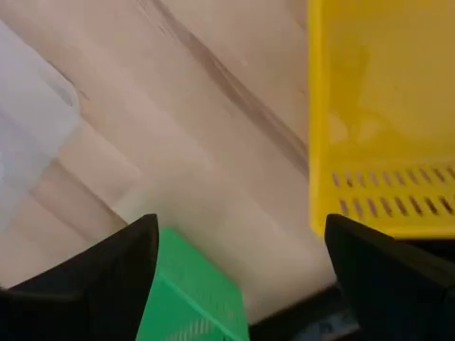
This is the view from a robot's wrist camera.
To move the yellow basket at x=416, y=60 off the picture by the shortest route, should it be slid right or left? right
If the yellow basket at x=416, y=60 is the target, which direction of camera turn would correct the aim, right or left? right
